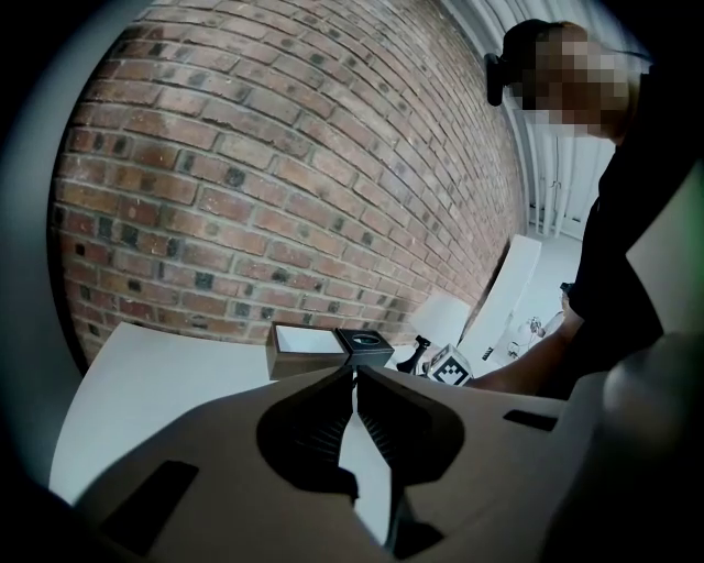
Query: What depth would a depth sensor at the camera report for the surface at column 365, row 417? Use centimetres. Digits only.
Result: 9.0
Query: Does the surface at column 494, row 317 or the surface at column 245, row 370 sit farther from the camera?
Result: surface at column 494, row 317
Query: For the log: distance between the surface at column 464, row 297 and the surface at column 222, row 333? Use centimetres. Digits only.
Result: 140.5
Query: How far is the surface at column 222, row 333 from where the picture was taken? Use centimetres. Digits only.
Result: 37.6
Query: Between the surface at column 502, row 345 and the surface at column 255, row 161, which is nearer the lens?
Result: surface at column 255, row 161
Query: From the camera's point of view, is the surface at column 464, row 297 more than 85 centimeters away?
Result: yes
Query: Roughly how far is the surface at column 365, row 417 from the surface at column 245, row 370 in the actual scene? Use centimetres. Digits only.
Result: 39.6
